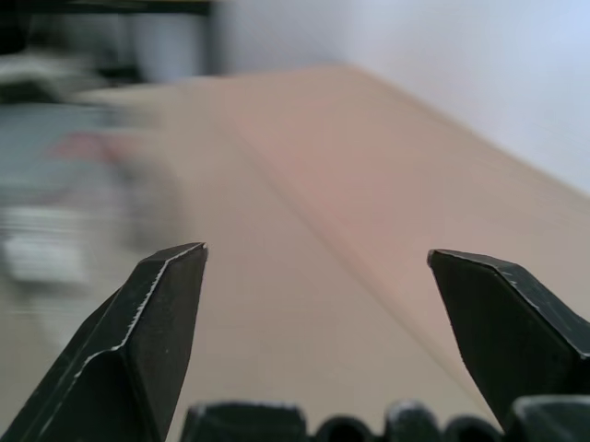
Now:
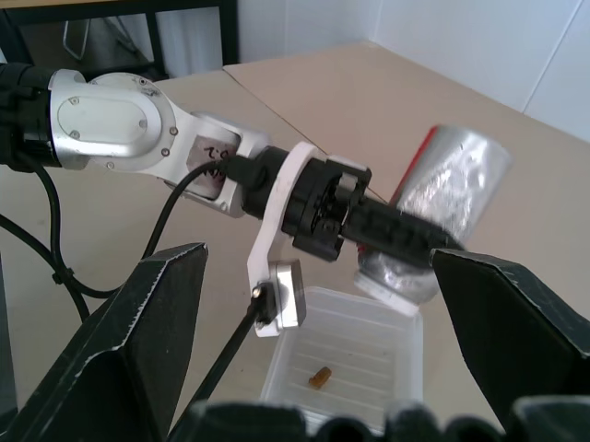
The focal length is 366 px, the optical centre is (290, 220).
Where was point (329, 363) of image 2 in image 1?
out of view
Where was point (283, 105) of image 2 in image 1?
[251, 135]
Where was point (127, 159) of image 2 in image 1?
moved
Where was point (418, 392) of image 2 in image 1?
out of view
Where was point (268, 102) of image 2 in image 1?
[235, 130]
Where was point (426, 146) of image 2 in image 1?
moved
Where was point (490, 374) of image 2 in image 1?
on the gripper
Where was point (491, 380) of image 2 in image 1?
on the gripper
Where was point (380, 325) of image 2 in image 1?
out of view
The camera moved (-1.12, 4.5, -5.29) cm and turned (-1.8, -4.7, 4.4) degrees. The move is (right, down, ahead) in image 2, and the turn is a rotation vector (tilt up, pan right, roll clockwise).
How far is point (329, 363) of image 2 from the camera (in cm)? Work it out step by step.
Match in image 1: out of view, so can't triangulate
Depth ≈ 26.9 cm
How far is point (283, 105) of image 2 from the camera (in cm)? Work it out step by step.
Match in image 1: (251, 135)
Lens distortion: small
With the camera's turn undone = (251, 135) rotated by (1.8, 4.7, -4.4) degrees = (274, 125)
Shift in y = 125 - 105 = 20 px
Pixels from centre = 125 - 220 = -95 px
Depth = (focal length * move down - pixels from centre * move ahead) / shift = (366 * 4.5 - (-95) * (-5.29)) / 20 = (1647 - 502.55) / 20 = 1144.45 / 20 = 57.2 cm
